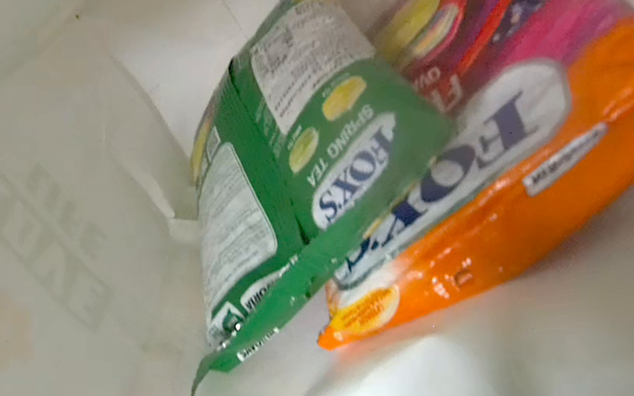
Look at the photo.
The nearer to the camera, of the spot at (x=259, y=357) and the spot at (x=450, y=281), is the spot at (x=450, y=281).
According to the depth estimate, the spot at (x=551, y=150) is 0.14 meters from the camera.
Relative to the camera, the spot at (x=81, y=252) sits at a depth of 0.22 meters.
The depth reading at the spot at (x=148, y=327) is 0.24 meters.
